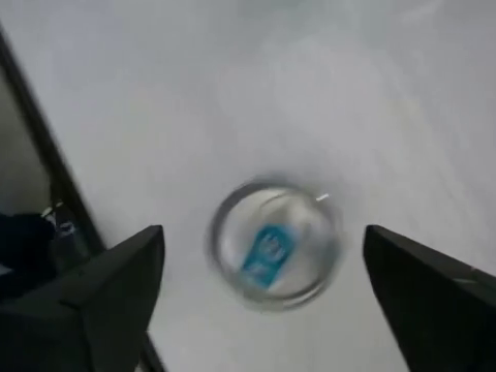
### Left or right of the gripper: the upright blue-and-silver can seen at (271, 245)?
right

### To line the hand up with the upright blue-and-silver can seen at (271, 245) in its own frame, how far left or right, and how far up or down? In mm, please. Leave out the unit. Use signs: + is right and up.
[17, -84]

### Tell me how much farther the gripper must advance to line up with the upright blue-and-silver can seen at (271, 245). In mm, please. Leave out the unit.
141

